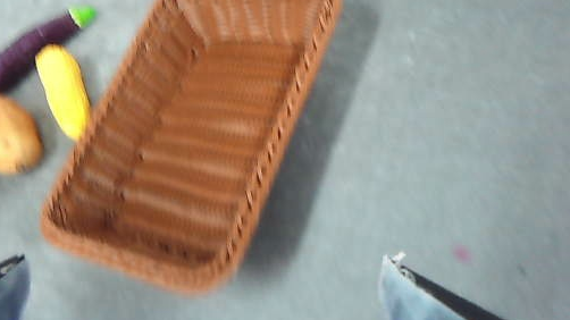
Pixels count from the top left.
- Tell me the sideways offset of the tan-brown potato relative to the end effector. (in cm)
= left: 21.0
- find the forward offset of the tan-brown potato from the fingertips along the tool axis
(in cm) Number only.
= 38.6
